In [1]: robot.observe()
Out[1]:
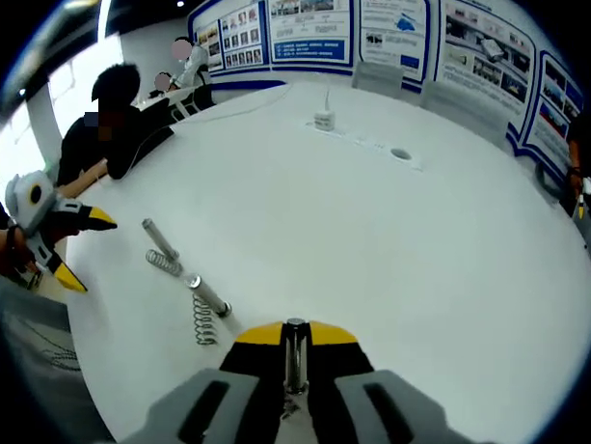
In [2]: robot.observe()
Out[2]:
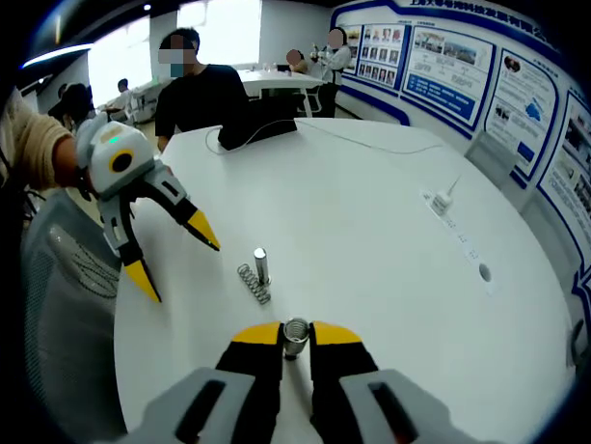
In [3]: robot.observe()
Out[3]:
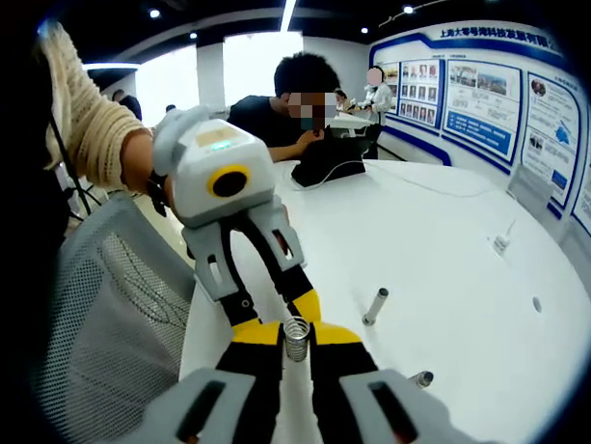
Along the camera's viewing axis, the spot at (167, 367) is 21.2 centimetres out.
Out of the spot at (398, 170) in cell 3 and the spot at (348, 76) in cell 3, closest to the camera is the spot at (398, 170) in cell 3.
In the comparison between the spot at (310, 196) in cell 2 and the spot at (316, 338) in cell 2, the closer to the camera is the spot at (316, 338) in cell 2.
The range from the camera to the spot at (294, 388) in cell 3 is 14.6 centimetres.
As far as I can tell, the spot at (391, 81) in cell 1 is 128.4 centimetres from the camera.
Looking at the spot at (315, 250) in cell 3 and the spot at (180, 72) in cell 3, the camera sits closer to the spot at (315, 250) in cell 3.
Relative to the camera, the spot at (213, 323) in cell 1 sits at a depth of 14.8 centimetres.
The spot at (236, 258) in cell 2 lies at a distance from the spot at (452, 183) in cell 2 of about 59.9 centimetres.
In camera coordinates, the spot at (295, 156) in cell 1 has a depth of 32.3 centimetres.
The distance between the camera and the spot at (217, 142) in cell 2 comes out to 49.1 centimetres.
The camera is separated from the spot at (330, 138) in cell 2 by 53.9 centimetres.
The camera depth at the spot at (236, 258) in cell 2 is 25.2 centimetres.
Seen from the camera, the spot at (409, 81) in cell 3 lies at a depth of 233.3 centimetres.
